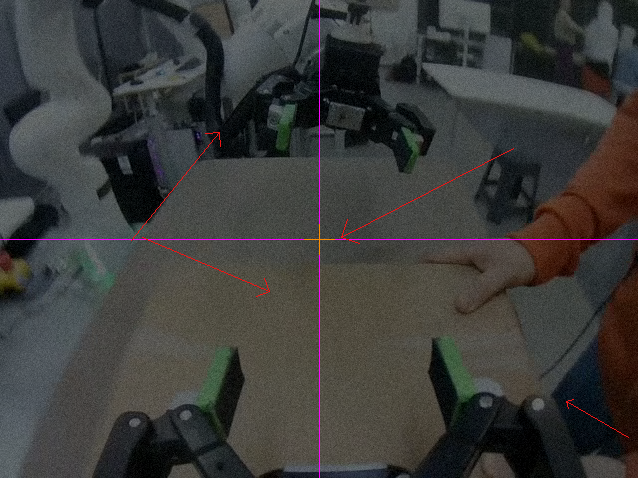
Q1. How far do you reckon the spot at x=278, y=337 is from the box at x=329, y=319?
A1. 4.7 centimeters

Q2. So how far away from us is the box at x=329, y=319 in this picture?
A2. 31.0 centimeters

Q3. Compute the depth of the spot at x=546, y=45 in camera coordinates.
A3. 372.2 centimeters

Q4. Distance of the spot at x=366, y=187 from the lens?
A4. 67.2 centimeters

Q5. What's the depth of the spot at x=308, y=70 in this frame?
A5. 33.6 centimeters

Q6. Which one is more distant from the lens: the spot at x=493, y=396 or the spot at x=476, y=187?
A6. the spot at x=476, y=187

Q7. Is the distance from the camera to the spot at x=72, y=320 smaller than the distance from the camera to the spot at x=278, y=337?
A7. no

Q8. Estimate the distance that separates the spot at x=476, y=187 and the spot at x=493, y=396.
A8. 240.9 centimeters

